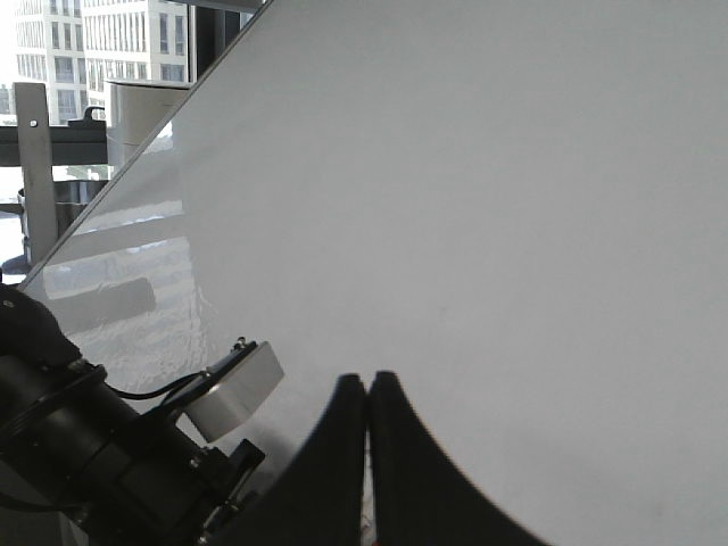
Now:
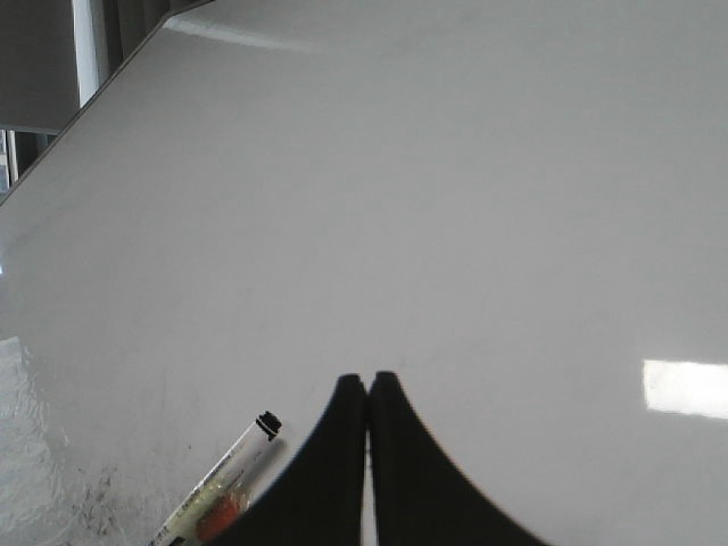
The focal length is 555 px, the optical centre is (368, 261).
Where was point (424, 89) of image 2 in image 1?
out of view
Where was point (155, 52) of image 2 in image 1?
out of view
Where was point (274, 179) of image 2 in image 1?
[487, 156]
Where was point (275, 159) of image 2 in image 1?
[490, 127]
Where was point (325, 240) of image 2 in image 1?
[556, 274]
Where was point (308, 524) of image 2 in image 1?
on the gripper
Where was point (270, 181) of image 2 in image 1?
[480, 158]
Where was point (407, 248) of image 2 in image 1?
[690, 333]
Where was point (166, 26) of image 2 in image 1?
out of view
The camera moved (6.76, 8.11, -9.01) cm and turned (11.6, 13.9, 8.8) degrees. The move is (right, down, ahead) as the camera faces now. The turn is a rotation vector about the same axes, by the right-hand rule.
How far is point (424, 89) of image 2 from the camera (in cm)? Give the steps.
Match in image 1: out of view, so can't triangulate
Estimated depth ≈ 48.6 cm
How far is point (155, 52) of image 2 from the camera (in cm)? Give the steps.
Match in image 1: out of view, so can't triangulate
Estimated depth ≈ 101.6 cm
